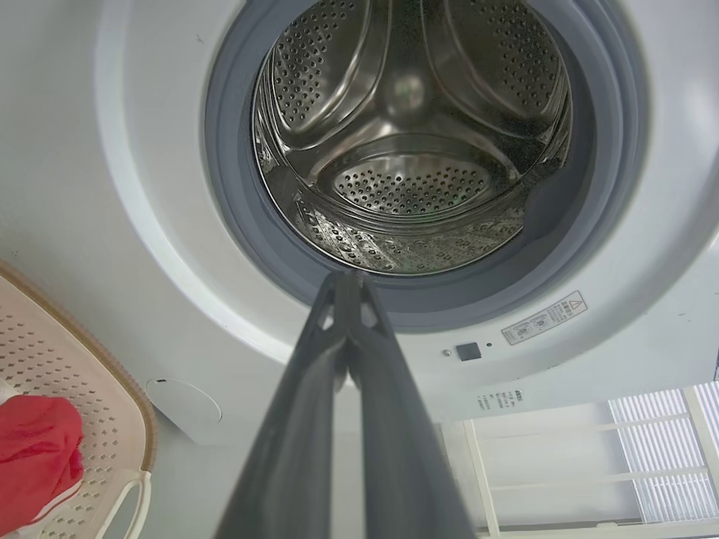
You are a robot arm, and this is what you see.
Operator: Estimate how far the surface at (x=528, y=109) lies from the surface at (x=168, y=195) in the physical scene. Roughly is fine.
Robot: 57 cm
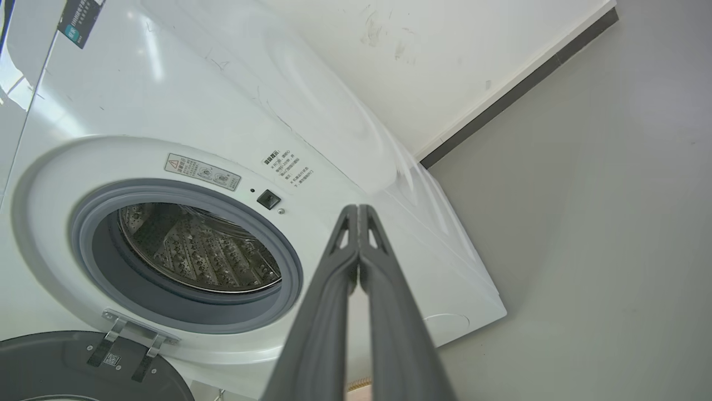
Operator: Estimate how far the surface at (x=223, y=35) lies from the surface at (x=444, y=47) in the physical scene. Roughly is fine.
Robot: 68 cm
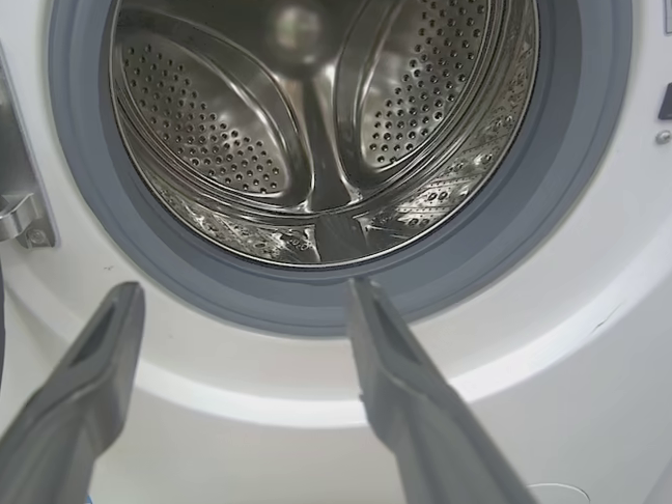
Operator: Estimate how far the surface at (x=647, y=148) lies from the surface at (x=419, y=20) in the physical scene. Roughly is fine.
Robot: 41 cm
